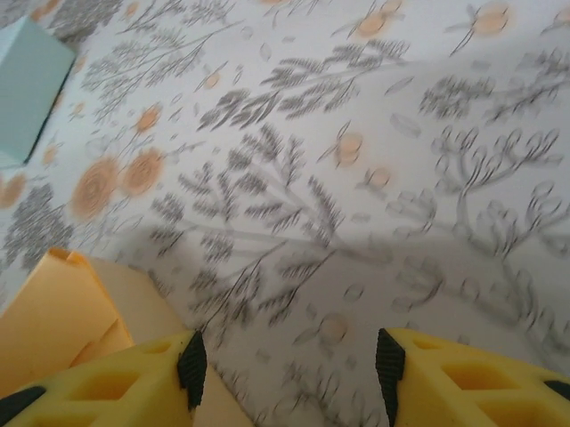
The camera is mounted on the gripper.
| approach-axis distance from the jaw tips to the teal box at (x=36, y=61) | 22 centimeters |
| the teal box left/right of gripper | Left |
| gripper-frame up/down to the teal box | 7 centimeters up |
